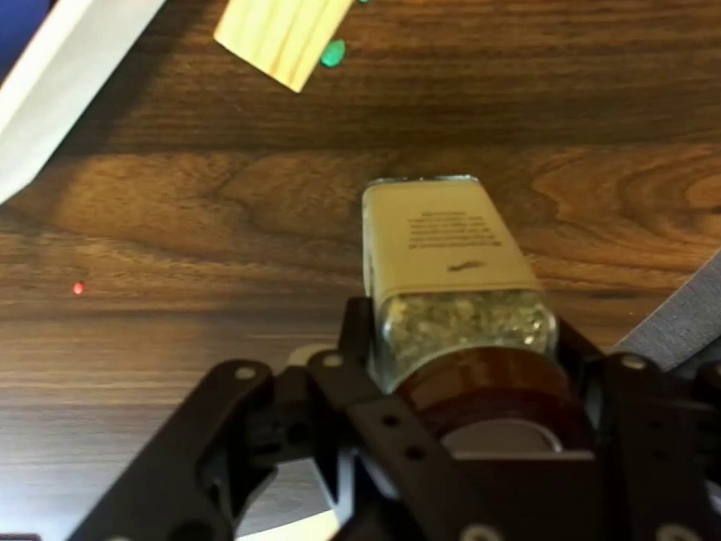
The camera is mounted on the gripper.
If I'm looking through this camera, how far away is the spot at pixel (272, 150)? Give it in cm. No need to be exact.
19 centimetres
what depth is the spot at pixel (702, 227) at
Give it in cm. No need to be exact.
21 centimetres
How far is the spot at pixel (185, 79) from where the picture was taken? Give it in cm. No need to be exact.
18 centimetres
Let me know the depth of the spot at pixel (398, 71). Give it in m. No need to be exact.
0.18 metres
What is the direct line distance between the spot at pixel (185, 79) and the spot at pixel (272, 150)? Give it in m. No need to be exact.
0.04 metres
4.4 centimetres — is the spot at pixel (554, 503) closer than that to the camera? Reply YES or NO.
NO
